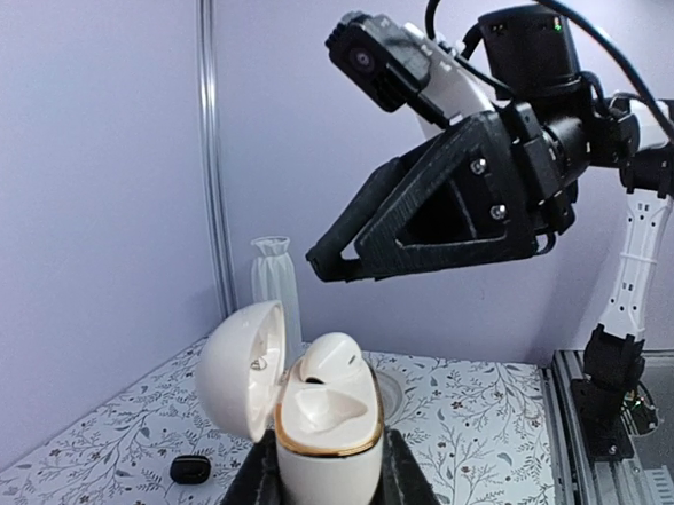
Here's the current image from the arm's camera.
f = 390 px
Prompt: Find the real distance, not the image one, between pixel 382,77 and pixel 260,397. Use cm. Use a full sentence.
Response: The actual distance between pixel 382,77 and pixel 260,397 is close to 16.5 cm.

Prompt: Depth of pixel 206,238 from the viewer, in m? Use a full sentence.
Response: The z-distance from the camera to pixel 206,238 is 0.853 m.

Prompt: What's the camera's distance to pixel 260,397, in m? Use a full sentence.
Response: From the viewpoint of this photo, pixel 260,397 is 0.073 m away.

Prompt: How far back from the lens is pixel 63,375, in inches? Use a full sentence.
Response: From the lens, pixel 63,375 is about 19.7 in away.

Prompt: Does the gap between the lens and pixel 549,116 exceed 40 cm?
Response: no

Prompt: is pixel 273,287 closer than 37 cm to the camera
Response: no

